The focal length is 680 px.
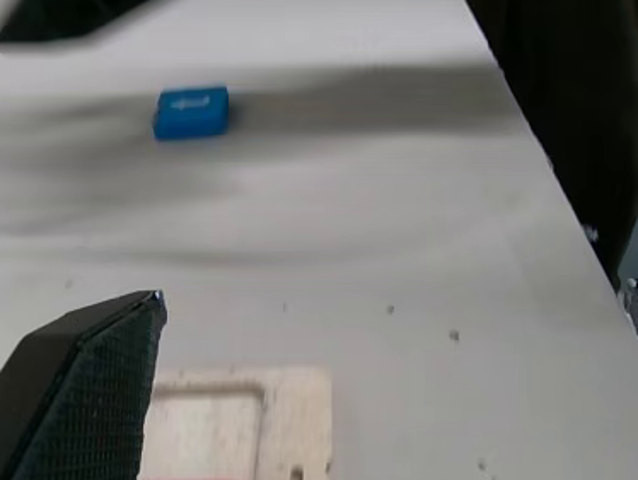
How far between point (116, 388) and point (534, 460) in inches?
4.45

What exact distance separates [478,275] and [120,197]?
0.467ft

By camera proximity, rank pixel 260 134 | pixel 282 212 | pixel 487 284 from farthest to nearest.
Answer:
pixel 260 134, pixel 282 212, pixel 487 284

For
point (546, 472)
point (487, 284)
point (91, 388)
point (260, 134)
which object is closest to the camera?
point (91, 388)

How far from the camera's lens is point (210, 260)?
0.229 m

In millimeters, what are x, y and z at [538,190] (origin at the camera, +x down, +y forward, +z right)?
(-18, 242, 80)

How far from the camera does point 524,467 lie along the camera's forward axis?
0.513 ft

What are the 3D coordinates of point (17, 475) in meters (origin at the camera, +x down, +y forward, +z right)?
(0.021, 0.059, -0.027)

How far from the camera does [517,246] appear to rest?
0.720 feet

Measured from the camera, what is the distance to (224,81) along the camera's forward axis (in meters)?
0.338

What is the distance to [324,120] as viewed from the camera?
0.297 m

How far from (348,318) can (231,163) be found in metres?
0.103

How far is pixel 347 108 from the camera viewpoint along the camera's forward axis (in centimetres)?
30.3

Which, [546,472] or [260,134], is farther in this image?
[260,134]

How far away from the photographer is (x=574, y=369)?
177 millimetres

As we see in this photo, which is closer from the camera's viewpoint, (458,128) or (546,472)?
(546,472)

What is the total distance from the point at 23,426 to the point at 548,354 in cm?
15.1

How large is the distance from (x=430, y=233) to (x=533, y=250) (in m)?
0.035

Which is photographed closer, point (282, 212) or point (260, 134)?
point (282, 212)

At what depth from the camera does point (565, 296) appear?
0.655 ft

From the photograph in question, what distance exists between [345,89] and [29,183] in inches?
5.71

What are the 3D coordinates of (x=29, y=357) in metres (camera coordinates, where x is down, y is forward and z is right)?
(0.013, 0.075, -0.032)

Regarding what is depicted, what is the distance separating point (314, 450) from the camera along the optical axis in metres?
0.160
